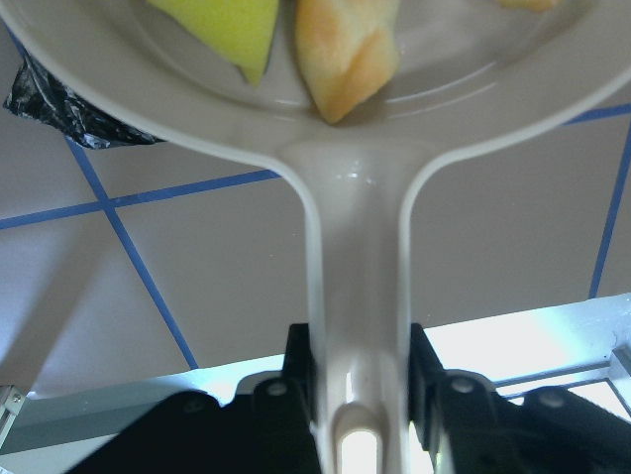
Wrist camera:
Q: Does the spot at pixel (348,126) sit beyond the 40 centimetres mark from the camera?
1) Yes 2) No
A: 2
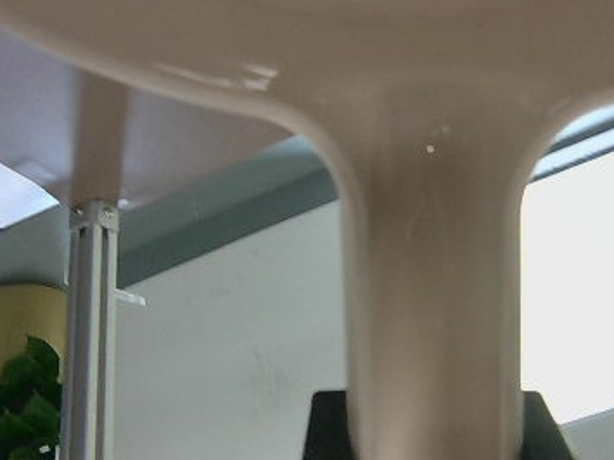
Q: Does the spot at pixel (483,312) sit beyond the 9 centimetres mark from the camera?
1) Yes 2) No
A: 1
